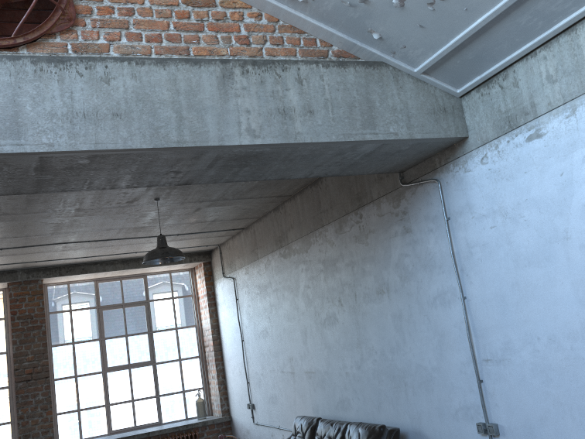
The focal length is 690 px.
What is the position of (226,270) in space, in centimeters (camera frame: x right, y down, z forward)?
(-119, 91, 1239)

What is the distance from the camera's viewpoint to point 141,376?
13158 millimetres

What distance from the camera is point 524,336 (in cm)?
527

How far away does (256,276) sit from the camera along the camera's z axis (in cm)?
1089

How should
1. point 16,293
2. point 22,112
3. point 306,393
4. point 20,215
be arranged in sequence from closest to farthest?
point 22,112 < point 20,215 < point 306,393 < point 16,293

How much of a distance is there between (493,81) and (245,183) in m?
3.63

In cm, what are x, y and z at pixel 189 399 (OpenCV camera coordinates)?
(-197, 345, 1340)

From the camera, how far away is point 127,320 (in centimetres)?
1328

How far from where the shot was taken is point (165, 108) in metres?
4.76

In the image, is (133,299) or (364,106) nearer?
(364,106)

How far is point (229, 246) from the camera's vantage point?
12104mm

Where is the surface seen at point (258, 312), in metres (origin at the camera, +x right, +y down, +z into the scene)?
(-0.54, 1.47, 10.95)

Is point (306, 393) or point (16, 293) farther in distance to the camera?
point (16, 293)

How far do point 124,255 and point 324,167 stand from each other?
705cm

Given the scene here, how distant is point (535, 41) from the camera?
4794 mm

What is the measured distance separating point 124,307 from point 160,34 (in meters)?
9.13

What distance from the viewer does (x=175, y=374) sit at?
1339 cm

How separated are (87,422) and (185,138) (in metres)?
9.43

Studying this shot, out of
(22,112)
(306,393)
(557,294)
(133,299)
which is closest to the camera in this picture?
(22,112)

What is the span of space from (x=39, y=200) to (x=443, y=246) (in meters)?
4.36

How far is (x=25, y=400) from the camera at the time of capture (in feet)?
38.2

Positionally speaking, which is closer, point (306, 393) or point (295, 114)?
point (295, 114)

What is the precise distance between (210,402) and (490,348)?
8.75 meters
